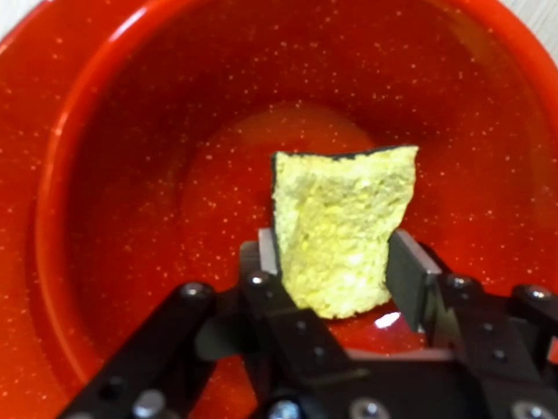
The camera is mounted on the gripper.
What's the range from the camera to the red bowl near (128,204), in cm? Tell me briefly.
Answer: Approximately 15.8 centimeters.
I'd like the distance from the camera to the yellow sponge near (343,233). I need it in cm. Tell me briefly.
Answer: The depth is 16.0 centimeters.
Let me check the distance from the yellow sponge near (343,233) to the red bowl near (128,204). I need it in cm. Tell me briefly.
Answer: About 8.2 centimeters.
Could you work out the distance between pixel (141,242) and pixel (149,373), in cm? Tell me briefly.
Answer: They're about 8.3 centimeters apart.
Give the 3D distance separating pixel (492,277) and pixel (405,92). I need it in cm. Tell me briefly.
Answer: I get 8.1 centimeters.
